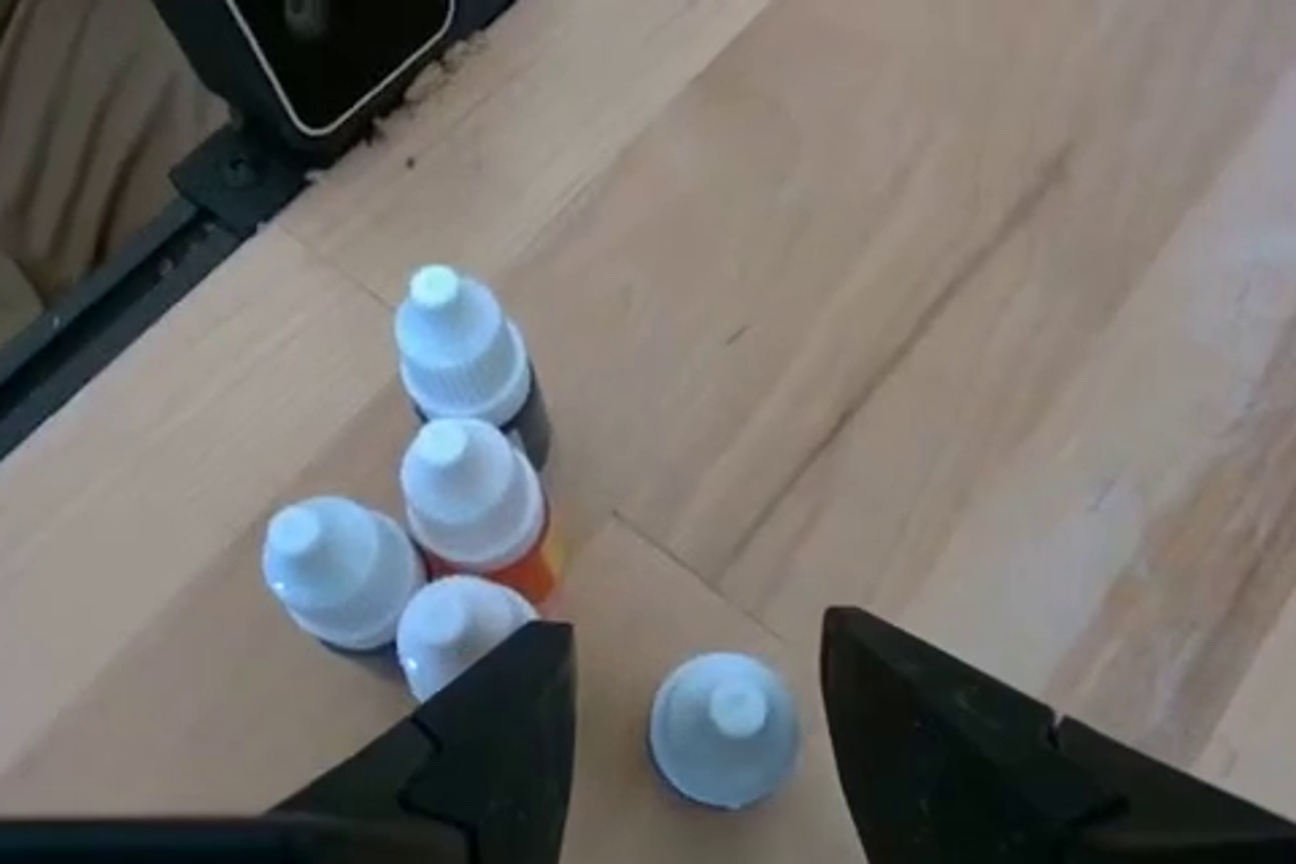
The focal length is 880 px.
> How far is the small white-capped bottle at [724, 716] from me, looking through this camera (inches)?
Roughly 3.6 inches from the viewpoint.
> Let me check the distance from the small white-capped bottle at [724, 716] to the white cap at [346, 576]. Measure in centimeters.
About 4.6 centimeters.
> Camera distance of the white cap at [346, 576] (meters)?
That's 0.102 meters.
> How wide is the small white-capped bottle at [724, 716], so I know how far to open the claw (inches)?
Something like 0.6 inches.
